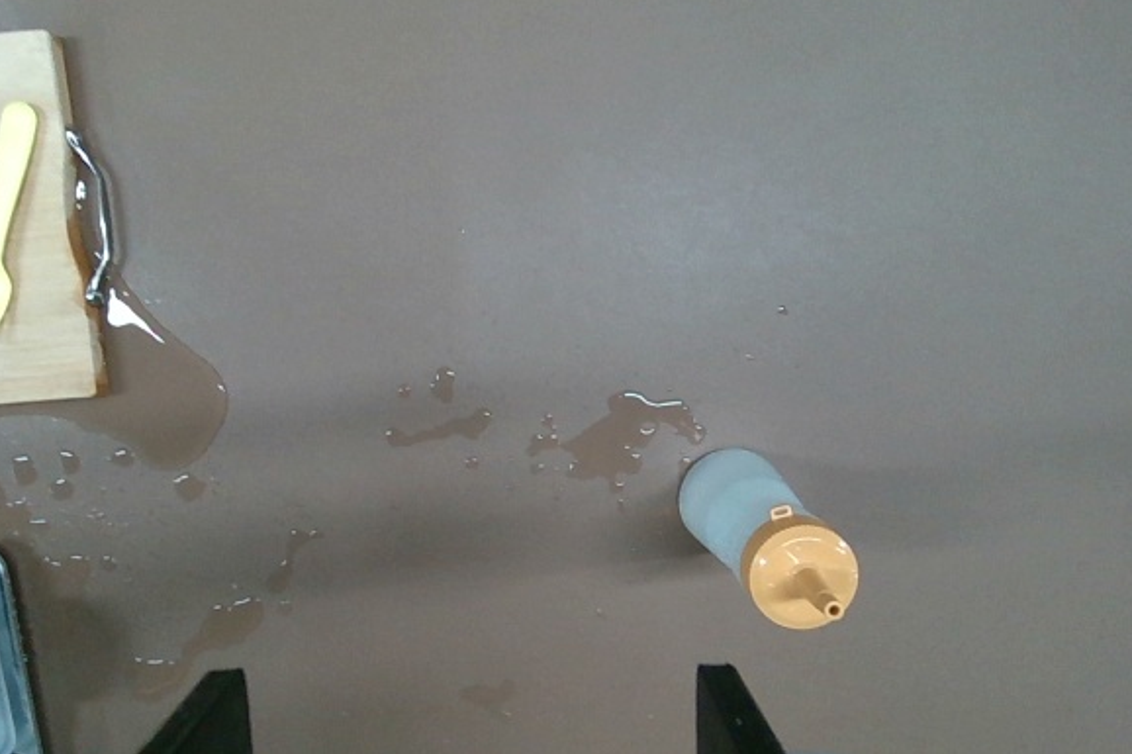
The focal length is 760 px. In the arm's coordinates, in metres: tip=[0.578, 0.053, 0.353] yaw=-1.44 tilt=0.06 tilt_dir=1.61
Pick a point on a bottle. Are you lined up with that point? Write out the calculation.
Bottle: pixel (792, 563)
Where the gripper would land: (535, 429)
Error right in the image ~ 0.129 m
Error up in the image ~ -0.043 m
Image right, in the arm's axes = (cos(yaw), sin(yaw)) = (cos(-1.44), sin(-1.44)) = (0.130, -0.991)
Image up, in the arm's axes = (-sin(yaw), cos(yaw)) = (0.991, 0.130)
Move = error right * image right + error up * image up = 0.129 * (0.130, -0.991) + (-0.043) * (0.991, 0.130) = (-0.026, -0.133) m
Goal = tip + move = (0.578, 0.053) + (-0.026, -0.133) = (0.552, -0.080) m
Distance to move = sqrt((-0.026)**2 + (-0.133)**2) = 0.136 m
Lined up (within 0.02 m)? 0.136 >= 0.02, so no
